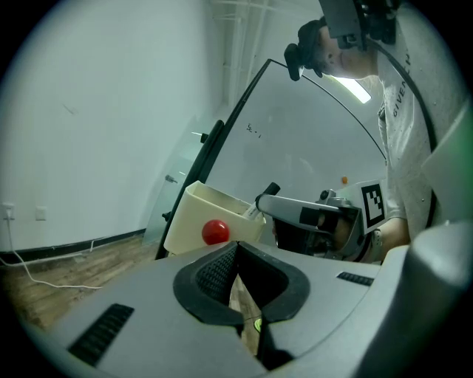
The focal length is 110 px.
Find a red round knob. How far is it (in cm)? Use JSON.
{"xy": [215, 232], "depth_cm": 12.3}
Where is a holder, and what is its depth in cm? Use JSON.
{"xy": [198, 213], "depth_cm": 13.9}
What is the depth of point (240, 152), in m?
0.277
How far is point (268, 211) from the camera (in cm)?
13.7
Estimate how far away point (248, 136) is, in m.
0.289
